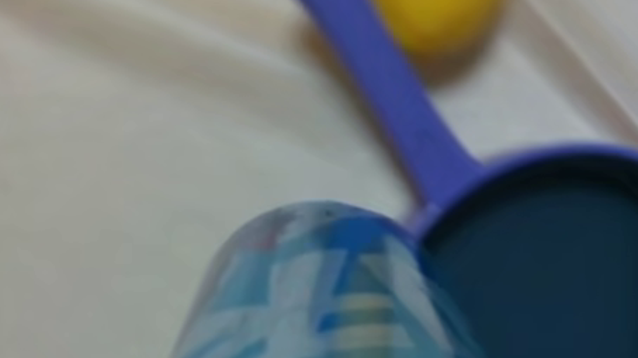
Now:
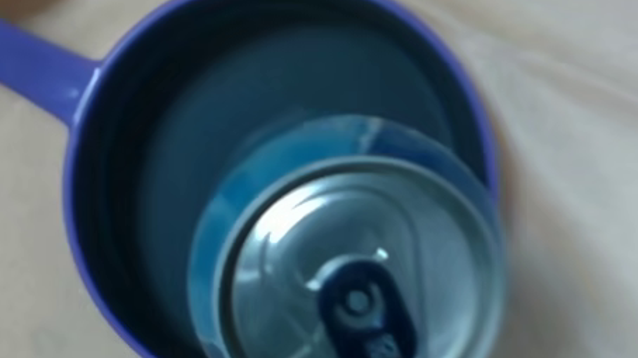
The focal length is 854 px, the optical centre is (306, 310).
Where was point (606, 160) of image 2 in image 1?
out of view
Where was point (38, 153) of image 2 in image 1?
[353, 198]
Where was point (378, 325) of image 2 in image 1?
out of view
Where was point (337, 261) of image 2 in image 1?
out of view
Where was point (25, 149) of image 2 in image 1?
[345, 190]
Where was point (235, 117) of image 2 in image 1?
[526, 237]
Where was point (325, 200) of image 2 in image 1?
out of view
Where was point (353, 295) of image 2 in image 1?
out of view
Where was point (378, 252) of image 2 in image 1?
out of view
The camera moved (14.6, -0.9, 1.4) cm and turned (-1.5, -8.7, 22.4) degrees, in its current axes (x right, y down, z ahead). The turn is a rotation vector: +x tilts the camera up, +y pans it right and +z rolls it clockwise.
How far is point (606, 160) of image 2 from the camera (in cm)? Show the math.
Match in image 1: out of view, so can't triangulate
Depth by eye ≈ 33.2 cm
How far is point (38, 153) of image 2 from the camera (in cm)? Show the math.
Match in image 1: (353, 198)
Lens distortion: small
Without the rotation = (353, 198) rotated by (1.5, 8.7, -22.4) degrees = (430, 139)
Shift in x = 430 - 38 = 392 px
Pixels from centre = 430 - 306 = 124 px
Depth = (focal length * move right - pixels from centre * move ahead) / shift = (854 * 14.6 - 124 * 1.4) / 392 = (12468.4 - 173.6) / 392 = 12294.8 / 392 = 31.4 cm
